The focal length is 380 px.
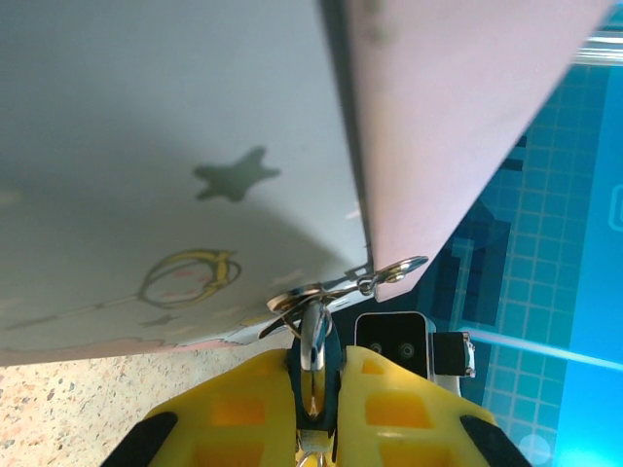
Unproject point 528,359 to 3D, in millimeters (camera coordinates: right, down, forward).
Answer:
(344, 201, 596)

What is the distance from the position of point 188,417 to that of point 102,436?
161 millimetres

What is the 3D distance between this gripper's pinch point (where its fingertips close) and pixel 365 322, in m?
0.13

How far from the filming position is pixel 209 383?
0.238 feet

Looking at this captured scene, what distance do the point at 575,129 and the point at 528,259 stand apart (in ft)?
0.76

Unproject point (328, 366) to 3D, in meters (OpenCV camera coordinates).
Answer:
(0.003, 0.027, 0.076)

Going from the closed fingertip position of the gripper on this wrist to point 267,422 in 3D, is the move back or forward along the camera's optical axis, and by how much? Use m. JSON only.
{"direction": "back", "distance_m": 0.032}

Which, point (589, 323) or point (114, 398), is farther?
point (589, 323)

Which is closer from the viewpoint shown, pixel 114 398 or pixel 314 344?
pixel 314 344

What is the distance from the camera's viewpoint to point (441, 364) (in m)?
0.20

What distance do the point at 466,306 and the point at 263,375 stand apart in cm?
61.9

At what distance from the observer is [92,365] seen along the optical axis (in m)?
0.17

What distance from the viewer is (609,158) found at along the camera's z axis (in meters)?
0.61

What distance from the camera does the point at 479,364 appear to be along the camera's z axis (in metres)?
0.61

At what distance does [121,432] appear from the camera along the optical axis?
194 mm

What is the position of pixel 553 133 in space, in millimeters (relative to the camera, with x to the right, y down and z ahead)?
(407, -167, 631)

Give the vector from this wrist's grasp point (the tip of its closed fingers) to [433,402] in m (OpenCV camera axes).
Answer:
(0.020, -0.004, -0.027)

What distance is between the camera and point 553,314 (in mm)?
597

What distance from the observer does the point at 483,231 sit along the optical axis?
25.08 inches

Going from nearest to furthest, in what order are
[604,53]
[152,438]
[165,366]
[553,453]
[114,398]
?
[152,438] < [114,398] < [165,366] < [553,453] < [604,53]

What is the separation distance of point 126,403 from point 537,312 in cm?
61.6

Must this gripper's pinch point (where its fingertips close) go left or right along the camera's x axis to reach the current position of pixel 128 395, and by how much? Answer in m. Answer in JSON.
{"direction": "left", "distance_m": 0.097}

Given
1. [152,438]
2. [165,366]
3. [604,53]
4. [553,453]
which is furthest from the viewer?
[604,53]

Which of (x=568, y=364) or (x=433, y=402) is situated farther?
(x=568, y=364)

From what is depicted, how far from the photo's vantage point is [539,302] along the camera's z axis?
1.981 ft

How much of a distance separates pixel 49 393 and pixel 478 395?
0.62m

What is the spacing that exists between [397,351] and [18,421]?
17.0 centimetres
